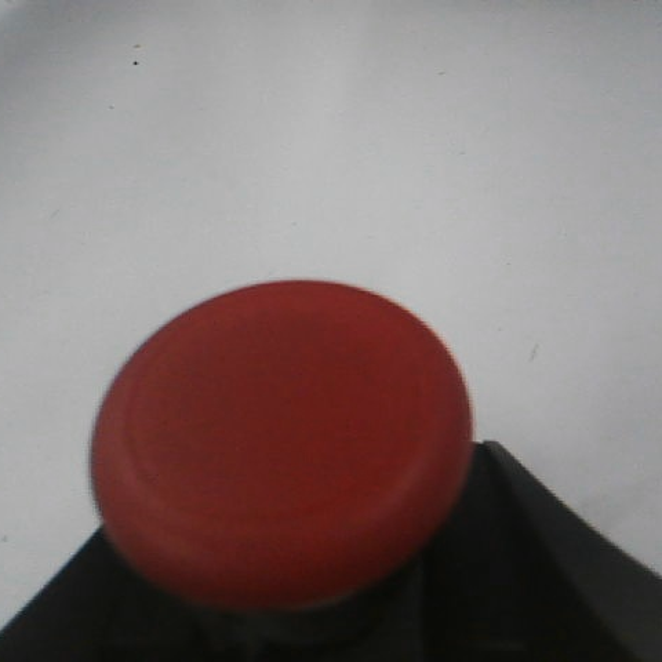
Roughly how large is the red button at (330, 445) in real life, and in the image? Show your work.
Actual size ≈ 4.3 cm
Endpoints: (93, 445), (470, 445)
Apparent size = 470 - 93 = 377 px
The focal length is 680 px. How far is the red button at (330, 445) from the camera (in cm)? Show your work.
Depth = focal length · actual size / apparent size = 680 · 4.3 / 377 = 7.8 cm
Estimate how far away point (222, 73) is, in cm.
26.1
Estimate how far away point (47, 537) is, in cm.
15.3
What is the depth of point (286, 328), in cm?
8.7
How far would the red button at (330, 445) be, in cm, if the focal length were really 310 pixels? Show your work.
Depth = focal length · actual size / apparent size = 310 · 4.3 / 377 = 3.5 cm
